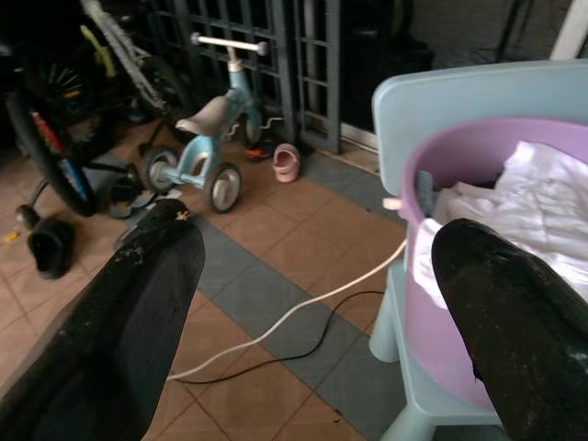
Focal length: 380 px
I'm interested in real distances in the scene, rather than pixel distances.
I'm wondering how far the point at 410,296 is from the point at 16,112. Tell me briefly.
That's roughly 115.6 centimetres.
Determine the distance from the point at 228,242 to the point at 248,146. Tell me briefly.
They're about 44.8 centimetres apart.
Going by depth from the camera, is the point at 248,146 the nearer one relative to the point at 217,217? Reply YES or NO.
NO
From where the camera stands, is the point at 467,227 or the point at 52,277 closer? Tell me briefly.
The point at 467,227 is nearer.
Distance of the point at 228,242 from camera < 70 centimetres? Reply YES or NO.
NO
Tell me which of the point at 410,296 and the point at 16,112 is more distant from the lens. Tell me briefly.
That would be the point at 16,112.
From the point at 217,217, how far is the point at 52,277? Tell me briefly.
Somewhere around 52.0 centimetres.
